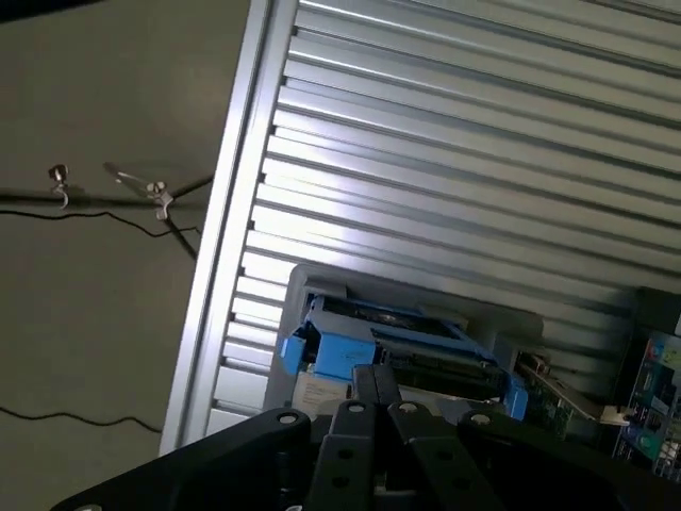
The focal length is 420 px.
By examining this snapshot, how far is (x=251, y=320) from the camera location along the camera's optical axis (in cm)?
36.0

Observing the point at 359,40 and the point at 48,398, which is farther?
the point at 48,398

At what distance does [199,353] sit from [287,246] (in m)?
0.12

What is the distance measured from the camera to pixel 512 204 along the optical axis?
0.35 metres

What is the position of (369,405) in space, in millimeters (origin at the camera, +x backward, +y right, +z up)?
(-111, 8, -39)

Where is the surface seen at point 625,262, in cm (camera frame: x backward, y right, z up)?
(-35.3, 24.3, -0.2)

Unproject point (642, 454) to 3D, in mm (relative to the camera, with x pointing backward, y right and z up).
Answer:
(-321, 234, -151)

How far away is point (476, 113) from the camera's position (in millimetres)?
342

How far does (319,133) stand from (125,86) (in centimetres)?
110.1

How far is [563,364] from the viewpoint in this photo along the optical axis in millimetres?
362

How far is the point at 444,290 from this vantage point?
35.6 cm

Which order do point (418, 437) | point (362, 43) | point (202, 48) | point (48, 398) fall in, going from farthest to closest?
point (48, 398), point (202, 48), point (362, 43), point (418, 437)

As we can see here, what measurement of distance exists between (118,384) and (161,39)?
100.5 cm

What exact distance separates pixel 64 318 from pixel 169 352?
1.087 ft

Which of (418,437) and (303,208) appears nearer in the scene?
(418,437)

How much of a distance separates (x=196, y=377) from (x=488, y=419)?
319mm

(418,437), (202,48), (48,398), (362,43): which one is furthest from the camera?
(48,398)

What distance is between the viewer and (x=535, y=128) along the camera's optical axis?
34.3cm

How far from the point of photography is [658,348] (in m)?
0.33

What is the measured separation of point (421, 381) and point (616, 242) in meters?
0.26

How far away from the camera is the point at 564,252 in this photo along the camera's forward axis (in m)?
0.35

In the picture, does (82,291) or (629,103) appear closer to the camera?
(629,103)

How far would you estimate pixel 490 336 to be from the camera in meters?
0.35
